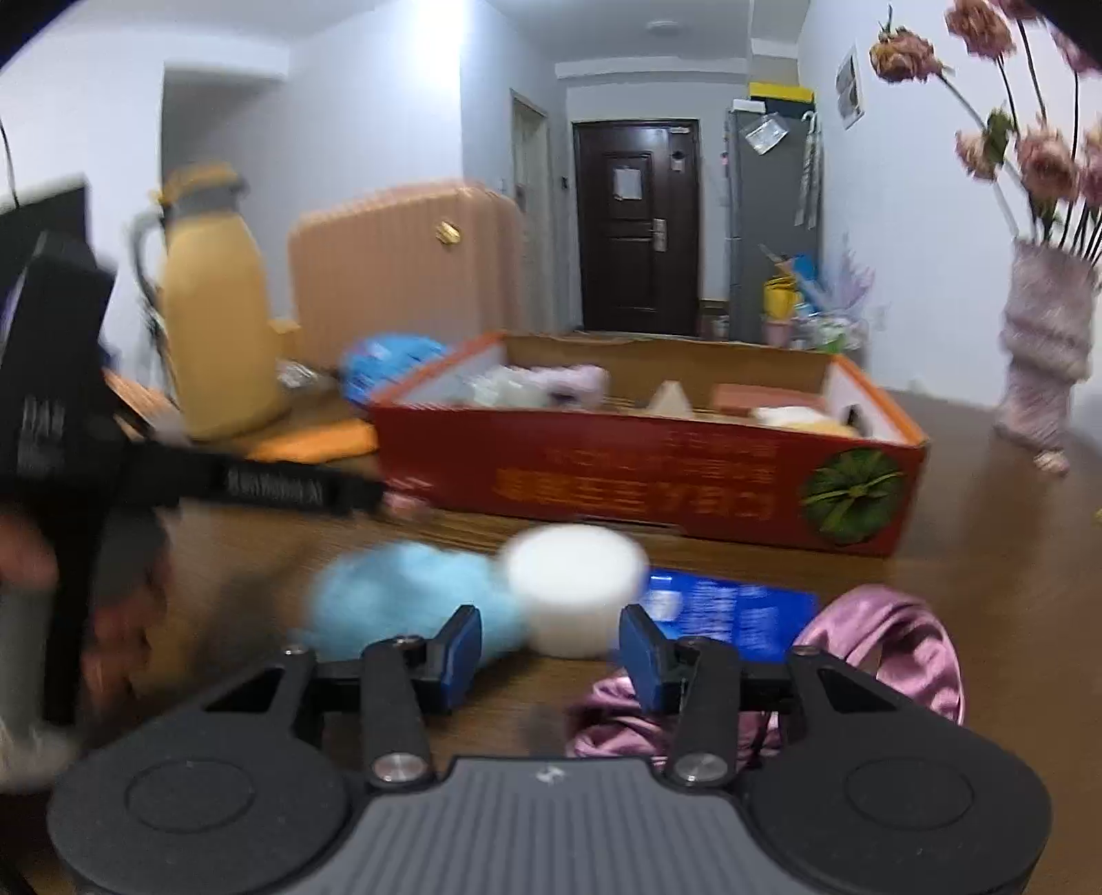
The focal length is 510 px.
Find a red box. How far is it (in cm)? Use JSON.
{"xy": [648, 476], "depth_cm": 26.9}
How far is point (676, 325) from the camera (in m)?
4.550
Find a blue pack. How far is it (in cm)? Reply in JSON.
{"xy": [731, 613], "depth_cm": 18.7}
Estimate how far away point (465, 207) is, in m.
0.503
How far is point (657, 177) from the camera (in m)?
3.954
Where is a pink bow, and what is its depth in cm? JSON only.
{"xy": [882, 648], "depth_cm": 11.3}
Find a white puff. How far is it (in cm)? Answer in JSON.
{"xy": [576, 579], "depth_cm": 20.3}
